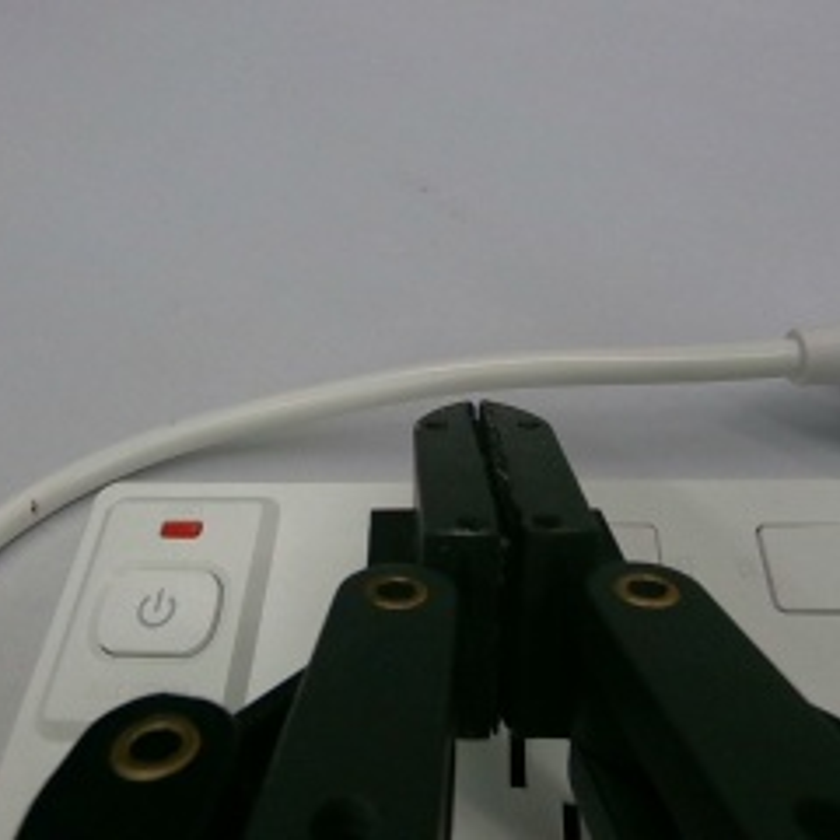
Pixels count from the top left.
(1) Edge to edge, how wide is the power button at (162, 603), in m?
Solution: about 0.018 meters
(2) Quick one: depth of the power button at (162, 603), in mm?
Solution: about 112 millimeters
